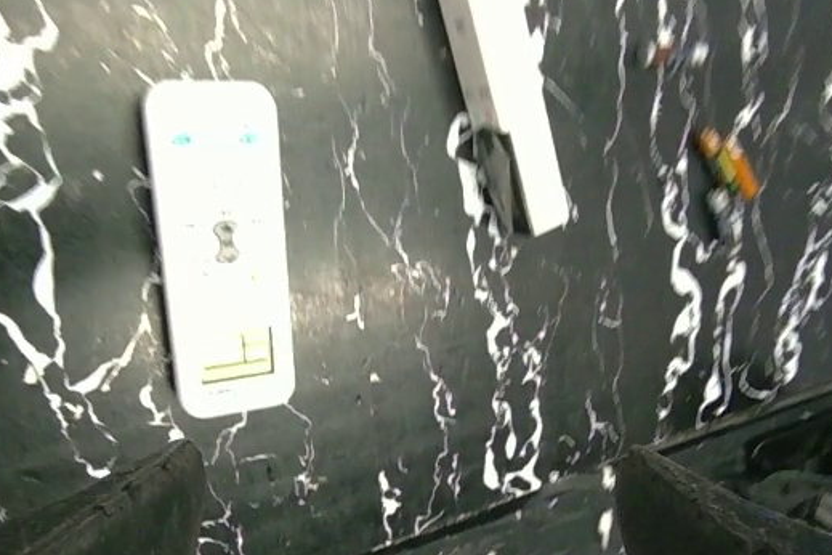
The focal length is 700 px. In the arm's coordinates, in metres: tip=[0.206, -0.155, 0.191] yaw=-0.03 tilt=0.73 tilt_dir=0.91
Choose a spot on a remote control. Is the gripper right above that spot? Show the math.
Remote control: pixel (212, 121)
Where the gripper would land: (229, 312)
Gap right in the image: about 0.000 m
Gap up in the image: about 0.074 m
Image right, in the arm's axes = (cos(yaw), sin(yaw)) = (cos(-0.03), sin(-0.03)) = (1.000, -0.030)
Image up, in the arm's axes = (-sin(yaw), cos(yaw)) = (0.030, 1.000)
Move = gap right * image right + gap up * image up = 0.000 * (1.000, -0.030) + 0.074 * (0.030, 1.000) = (0.002, 0.074) m
New position = tip + move = (0.206, -0.155) + (0.002, 0.074) = (0.208, -0.081) m
Distance to move = sqrt(0.002^2 + 0.074^2) = 0.074 m
Lined up (within 0.02 m)? 0.074 >= 0.02, so no
